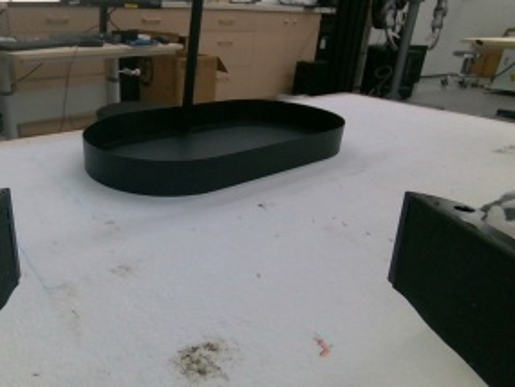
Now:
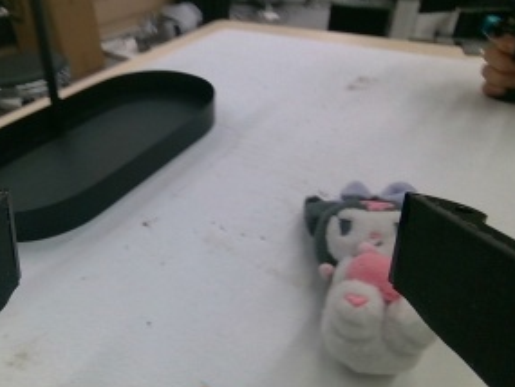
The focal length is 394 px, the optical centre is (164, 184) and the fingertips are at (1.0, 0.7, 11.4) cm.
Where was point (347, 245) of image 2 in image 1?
out of view
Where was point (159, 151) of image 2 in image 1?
[283, 152]
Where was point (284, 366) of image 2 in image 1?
[415, 344]
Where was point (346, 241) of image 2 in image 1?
[512, 225]
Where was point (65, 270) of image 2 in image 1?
[175, 220]
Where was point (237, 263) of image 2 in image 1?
[361, 252]
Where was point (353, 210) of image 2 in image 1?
out of view
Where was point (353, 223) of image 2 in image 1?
out of view
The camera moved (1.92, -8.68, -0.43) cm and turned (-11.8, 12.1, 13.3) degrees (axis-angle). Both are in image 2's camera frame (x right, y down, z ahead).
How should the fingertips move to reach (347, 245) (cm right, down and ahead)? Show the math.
Match in image 1: out of view, so can't triangulate
Estimated depth ~ 21.4 cm
Right of the camera = (x - centre x) * depth / focal length = (347 - 164) * 21.4 / 394 = 9.9 cm
Down from the camera = (y - centre y) * depth / focal length = (245 - 184) * 21.4 / 394 = 3.3 cm
From the fingertips = (right, down, depth) - fingertips = (9.9, 3.3, 21.4) - (1.0, 0.7, 11.4) = (8.9, 2.6, 10.0) cm
Between the fingers? no
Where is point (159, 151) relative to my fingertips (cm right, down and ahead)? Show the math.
Match in image 1: (283, 152)
Lens distortion: small
With the camera's turn undone = (283, 152) rotated by (11.8, -12.1, -13.3) degrees = (180, 53)
Parallax in y = 53 - 151 = -98 px
Pixels from centre = 53 - 184 = -131 px
Depth = (focal length * move down - pixels from centre * move ahead) / parallax = (394 * (-8.68) - (-131) * (-0.43)) / (-98) = (-3419.92 - 56.33) / (-98) = -3476.25 / (-98) = 35.5 cm
Right of the camera = (x - centre x) * depth / focal length = (159 - 164) * 35.5 / 394 = -0.5 cm
Down from the camera = (y - centre y) * depth / focal length = (151 - 184) * 35.5 / 394 = -3.0 cm
From the fingertips = (right, down, depth) - fingertips = (-0.5, -3.0, 35.5) - (1.0, 0.7, 11.4) = (-1.5, -3.7, 24.1) cm
Between the fingers? no
